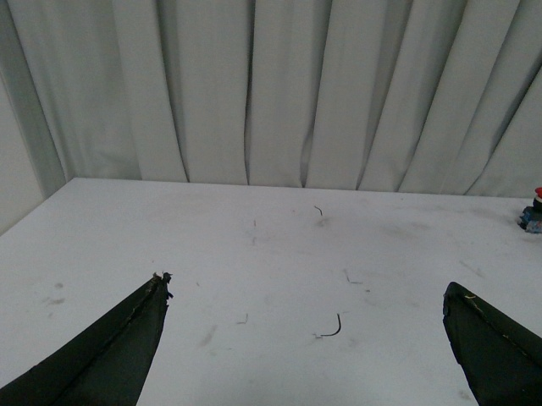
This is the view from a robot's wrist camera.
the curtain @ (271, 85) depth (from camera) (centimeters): 57.6
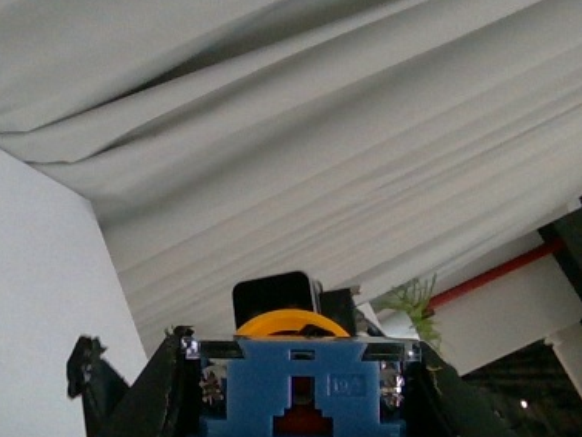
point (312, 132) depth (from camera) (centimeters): 104.1
